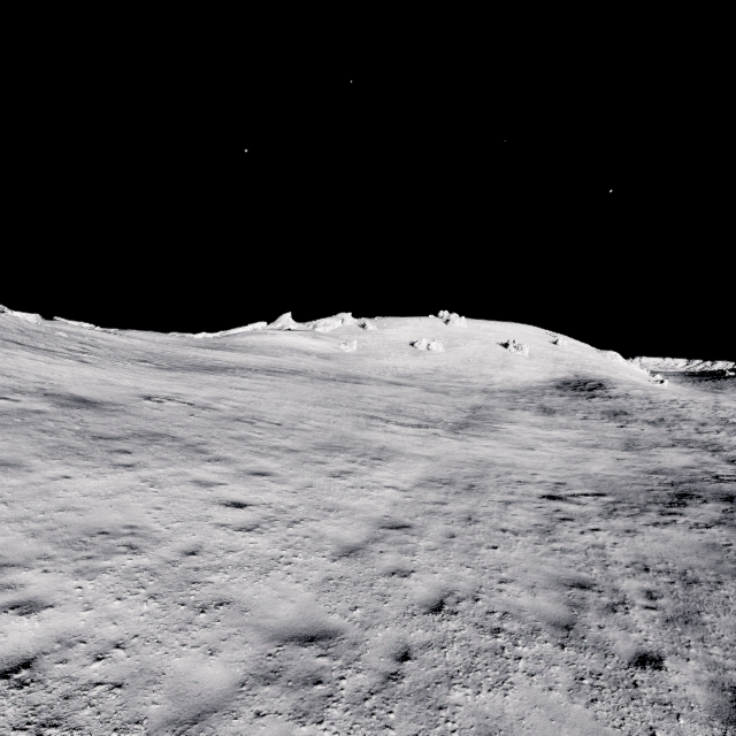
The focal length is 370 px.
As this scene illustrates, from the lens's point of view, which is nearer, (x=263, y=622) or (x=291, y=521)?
(x=263, y=622)

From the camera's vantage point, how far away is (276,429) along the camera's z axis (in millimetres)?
15352

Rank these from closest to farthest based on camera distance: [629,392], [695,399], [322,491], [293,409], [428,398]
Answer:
[322,491] < [293,409] < [428,398] < [695,399] < [629,392]

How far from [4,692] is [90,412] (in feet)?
35.5

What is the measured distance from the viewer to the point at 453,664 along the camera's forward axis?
5289 millimetres

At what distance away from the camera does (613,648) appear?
19.7 feet

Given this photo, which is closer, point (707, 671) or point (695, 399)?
point (707, 671)

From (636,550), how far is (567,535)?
1649 millimetres

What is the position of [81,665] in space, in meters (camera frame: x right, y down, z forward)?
(-3.45, 3.58, 4.43)

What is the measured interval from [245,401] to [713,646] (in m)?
17.8

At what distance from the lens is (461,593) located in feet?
22.7

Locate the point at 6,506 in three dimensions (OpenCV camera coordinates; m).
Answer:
(-6.96, 2.67, 7.08)

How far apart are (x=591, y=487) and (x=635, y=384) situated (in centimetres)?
6522

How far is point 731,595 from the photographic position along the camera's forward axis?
7.90 meters

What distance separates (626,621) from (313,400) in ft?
59.3

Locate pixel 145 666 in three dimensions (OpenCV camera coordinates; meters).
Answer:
(-2.76, 3.70, 4.57)

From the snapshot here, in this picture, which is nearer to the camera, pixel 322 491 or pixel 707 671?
pixel 707 671

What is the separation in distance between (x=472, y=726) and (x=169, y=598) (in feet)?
15.0

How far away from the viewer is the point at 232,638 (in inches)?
205

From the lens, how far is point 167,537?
714 cm

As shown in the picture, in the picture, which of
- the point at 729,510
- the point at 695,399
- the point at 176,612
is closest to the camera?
the point at 176,612

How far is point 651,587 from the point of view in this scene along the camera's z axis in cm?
798

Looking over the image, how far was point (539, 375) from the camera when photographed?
77.0 meters
